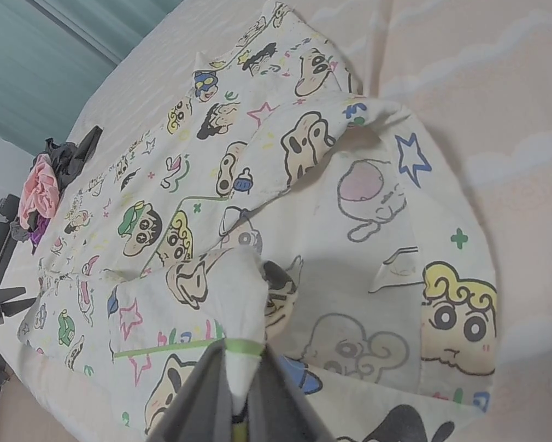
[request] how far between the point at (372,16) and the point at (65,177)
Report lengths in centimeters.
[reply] approx 78.1 centimeters
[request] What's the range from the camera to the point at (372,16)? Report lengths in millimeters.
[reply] About 200 millimeters from the camera.
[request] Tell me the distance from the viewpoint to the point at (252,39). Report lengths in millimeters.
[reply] The depth is 299 millimeters.
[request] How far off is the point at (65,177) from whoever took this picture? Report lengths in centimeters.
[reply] That's 62.5 centimeters.
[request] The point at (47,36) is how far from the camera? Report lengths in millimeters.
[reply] Maybe 1155 millimeters.
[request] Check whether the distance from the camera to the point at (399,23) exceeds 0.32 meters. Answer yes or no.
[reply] no
